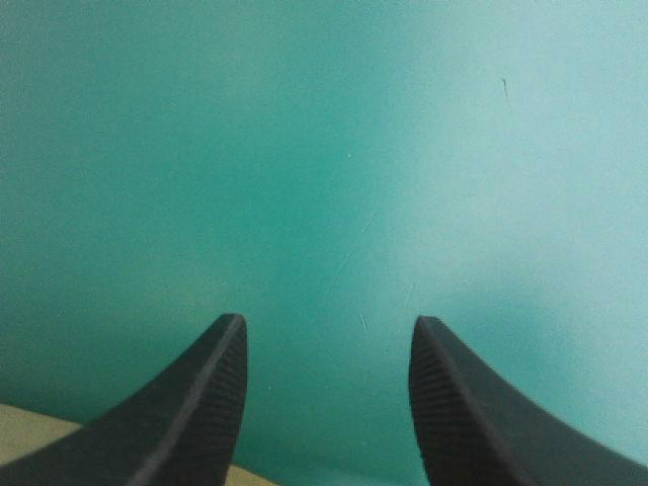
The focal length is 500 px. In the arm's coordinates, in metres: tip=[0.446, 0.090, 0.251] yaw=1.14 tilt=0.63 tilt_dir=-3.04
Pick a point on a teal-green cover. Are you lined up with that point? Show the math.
Teal-green cover: pixel (305, 152)
Where the gripper would land, going straight down: (428, 327)
Error right in the picture ≈ -0.074 m
Error up in the picture ≈ 0.107 m
Picture right, in the arm's axes = (cos(yaw), sin(yaw)) = (cos(1.14), sin(1.14)) = (0.418, 0.909)
Picture up, in the arm's axes = (-sin(yaw), cos(yaw)) = (-0.909, 0.418)
Move = error right · picture right + error up · picture up = -0.074 · (0.418, 0.909) + 0.107 · (-0.909, 0.418) = (-0.128, -0.023) m
Target = tip + move = (0.446, 0.090) + (-0.128, -0.023) = (0.318, 0.067) m
Distance to move = √((-0.128)² + (-0.023)²) = 0.130 m
Lined up (within 0.02 m)? 0.130 ≥ 0.02, so no
